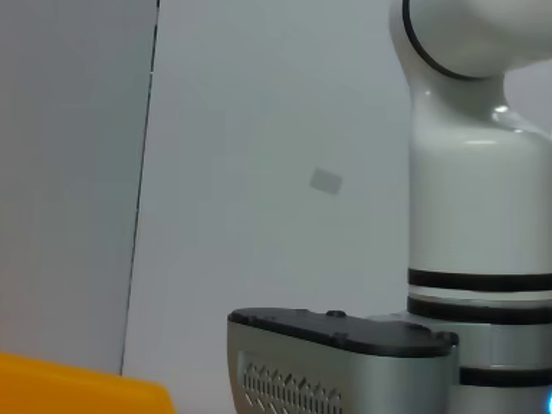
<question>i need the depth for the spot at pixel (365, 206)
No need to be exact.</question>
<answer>86 centimetres</answer>
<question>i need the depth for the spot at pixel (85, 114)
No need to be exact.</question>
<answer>79 centimetres</answer>
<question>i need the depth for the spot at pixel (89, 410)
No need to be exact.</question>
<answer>57 centimetres</answer>
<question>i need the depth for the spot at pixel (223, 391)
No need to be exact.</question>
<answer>90 centimetres</answer>
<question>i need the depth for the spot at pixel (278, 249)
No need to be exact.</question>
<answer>89 centimetres</answer>
